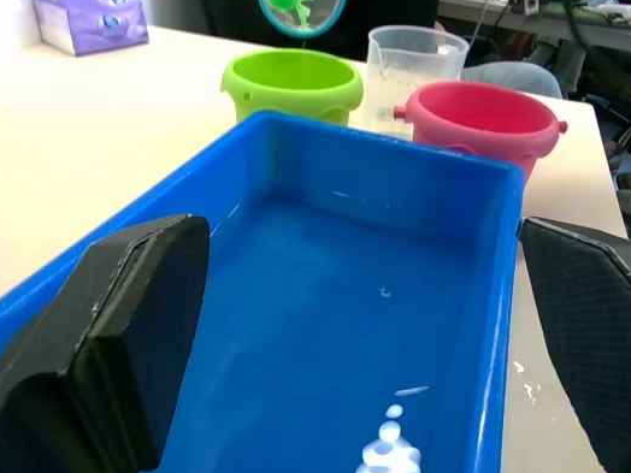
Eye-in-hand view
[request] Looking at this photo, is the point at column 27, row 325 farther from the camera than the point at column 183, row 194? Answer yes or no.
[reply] No.
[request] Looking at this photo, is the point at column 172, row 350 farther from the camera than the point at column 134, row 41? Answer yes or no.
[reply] No.
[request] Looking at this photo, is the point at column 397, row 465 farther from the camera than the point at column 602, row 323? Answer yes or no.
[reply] Yes.
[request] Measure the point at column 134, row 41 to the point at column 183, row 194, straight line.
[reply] About 60.5 cm.
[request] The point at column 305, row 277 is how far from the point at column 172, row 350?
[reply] About 24.7 cm.
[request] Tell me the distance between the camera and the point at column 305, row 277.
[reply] About 32.1 cm.
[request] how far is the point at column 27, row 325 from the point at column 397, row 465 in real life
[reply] About 18.3 cm.
